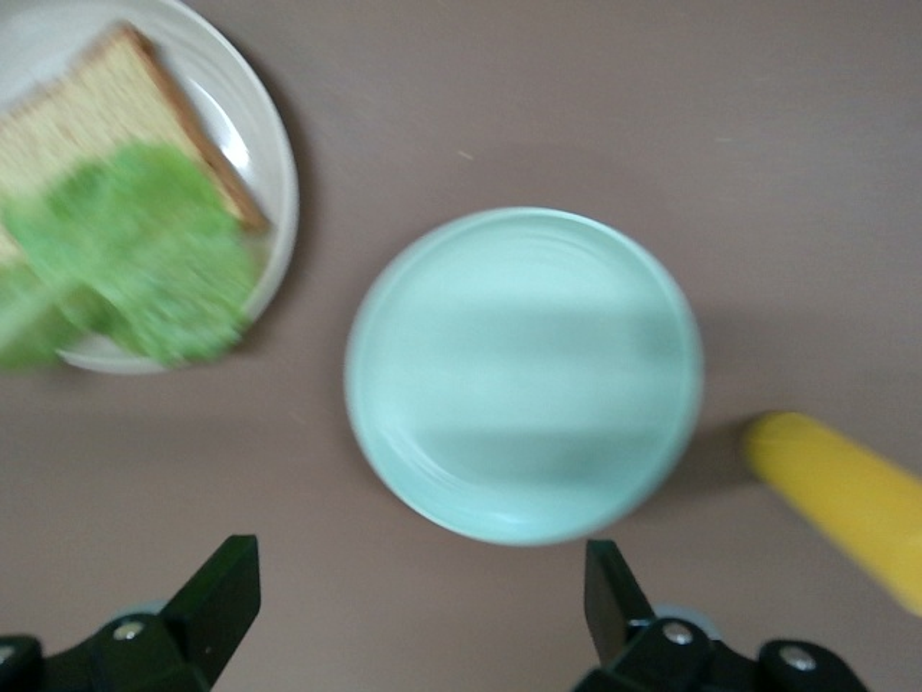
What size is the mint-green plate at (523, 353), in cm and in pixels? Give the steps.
Physical size ≈ 20.4 cm
Opposite edges: (346, 376), (700, 376)
Apparent size = 700 - 346 = 354 px
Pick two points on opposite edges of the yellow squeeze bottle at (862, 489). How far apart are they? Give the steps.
Physical size ≈ 4.8 cm
Opposite edges: (825, 532), (888, 461)
Apparent size = sqrt((888 - 825)^2 + (532 - 461)^2) = 95 px
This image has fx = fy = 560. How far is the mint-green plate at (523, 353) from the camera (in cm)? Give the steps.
Depth = focal length * physical size / apparent size = 560 * 20.4 / 354 = 32.3 cm
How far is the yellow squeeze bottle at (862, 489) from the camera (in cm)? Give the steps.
Depth = focal length * physical size / apparent size = 560 * 4.8 / 95 = 28.3 cm
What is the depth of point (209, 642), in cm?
12.0
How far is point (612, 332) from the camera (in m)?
0.34
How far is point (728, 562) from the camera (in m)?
0.38
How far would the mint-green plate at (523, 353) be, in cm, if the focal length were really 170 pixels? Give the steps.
Depth = focal length * physical size / apparent size = 170 * 20.4 / 354 = 9.8 cm
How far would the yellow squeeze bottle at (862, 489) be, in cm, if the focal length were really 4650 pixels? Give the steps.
Depth = focal length * physical size / apparent size = 4650 * 4.8 / 95 = 234.9 cm
